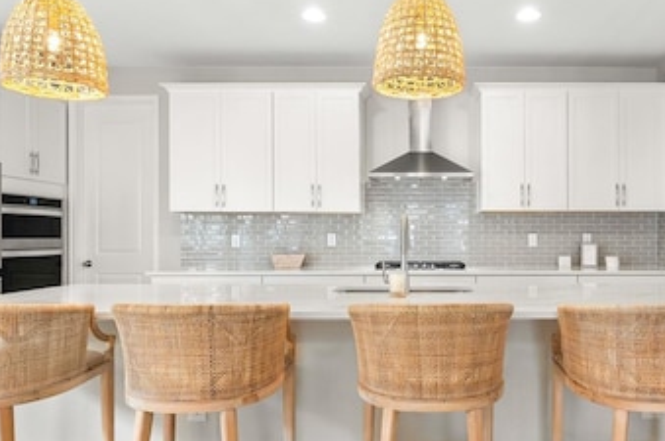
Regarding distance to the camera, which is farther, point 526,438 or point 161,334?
point 526,438

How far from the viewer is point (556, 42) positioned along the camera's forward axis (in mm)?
4149

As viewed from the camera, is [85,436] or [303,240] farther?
[303,240]

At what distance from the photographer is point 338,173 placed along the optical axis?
15.4ft

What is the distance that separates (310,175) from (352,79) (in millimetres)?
983

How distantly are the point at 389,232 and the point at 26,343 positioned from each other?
3.40 m

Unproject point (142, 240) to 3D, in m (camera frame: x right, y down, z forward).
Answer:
(-1.61, 0.18, 5.36)

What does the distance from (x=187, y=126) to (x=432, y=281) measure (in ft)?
7.75

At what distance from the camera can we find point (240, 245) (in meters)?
5.23

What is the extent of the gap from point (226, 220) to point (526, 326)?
352 centimetres

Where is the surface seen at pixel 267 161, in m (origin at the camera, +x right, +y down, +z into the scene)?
(-0.49, -0.48, 4.80)

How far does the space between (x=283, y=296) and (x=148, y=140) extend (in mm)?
3499

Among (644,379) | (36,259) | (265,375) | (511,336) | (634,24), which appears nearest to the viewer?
(644,379)

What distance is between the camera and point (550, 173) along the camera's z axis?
14.6 feet

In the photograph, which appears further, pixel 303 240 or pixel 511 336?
pixel 303 240

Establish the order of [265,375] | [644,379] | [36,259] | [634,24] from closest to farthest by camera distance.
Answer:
[644,379] < [265,375] < [634,24] < [36,259]

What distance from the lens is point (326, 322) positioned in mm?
2311

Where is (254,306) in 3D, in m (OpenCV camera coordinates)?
(-0.22, 0.26, 1.76)

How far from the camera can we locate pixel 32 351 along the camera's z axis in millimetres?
1927

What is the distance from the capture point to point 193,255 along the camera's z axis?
529 cm

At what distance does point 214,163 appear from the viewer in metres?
4.88

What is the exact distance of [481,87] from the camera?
4.53 meters

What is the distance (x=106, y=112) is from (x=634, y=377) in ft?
16.2
